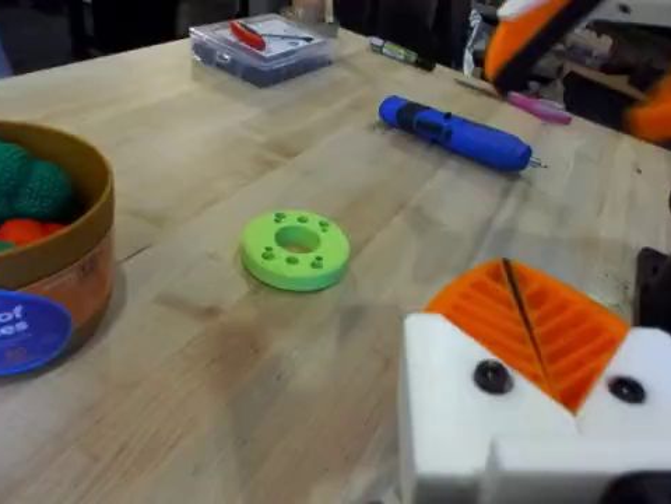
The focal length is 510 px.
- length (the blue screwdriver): 20.9 cm
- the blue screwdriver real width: 4.6 cm
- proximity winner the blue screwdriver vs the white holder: the white holder
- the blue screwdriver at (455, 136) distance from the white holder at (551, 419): 58.1 cm
